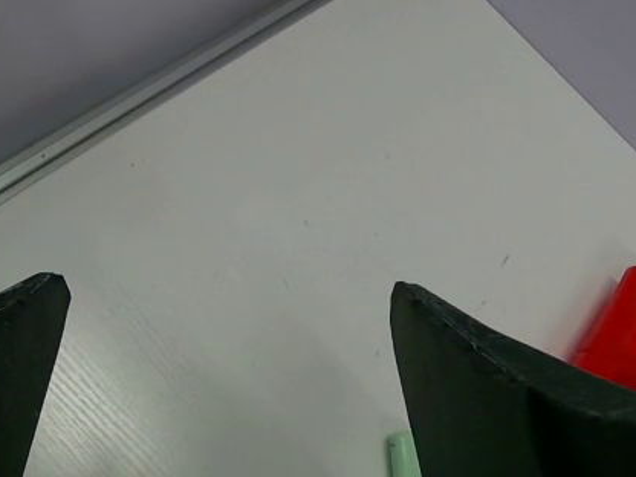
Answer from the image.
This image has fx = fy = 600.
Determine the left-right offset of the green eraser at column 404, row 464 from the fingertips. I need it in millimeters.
That's 115mm right.
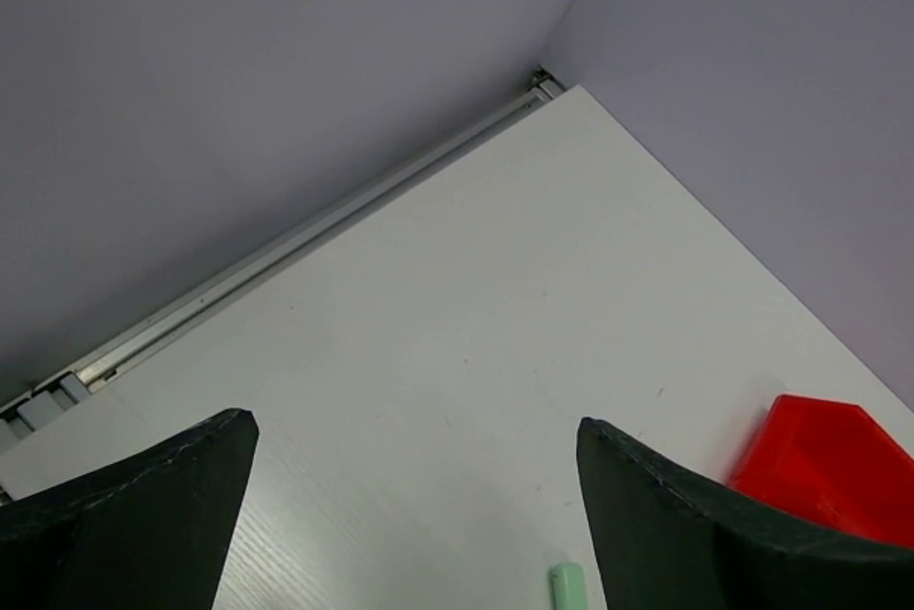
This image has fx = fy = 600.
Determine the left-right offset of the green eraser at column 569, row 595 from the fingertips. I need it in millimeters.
That's 101mm right.
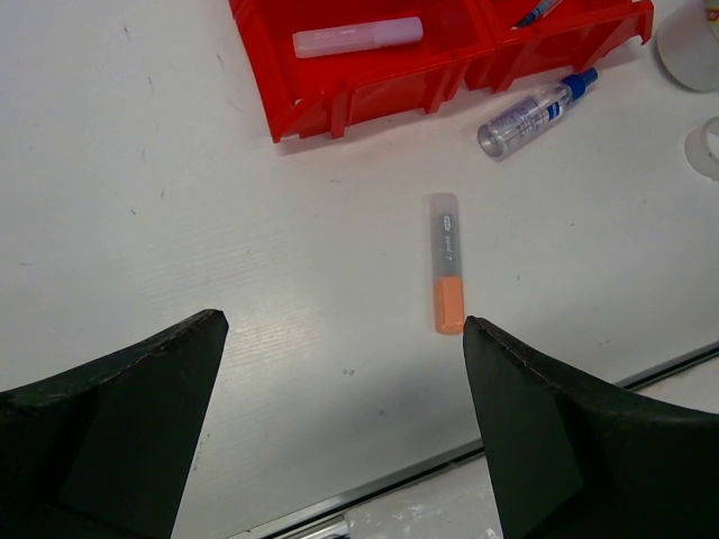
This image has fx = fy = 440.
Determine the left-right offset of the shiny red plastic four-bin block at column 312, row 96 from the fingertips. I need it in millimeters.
That's 30mm left.
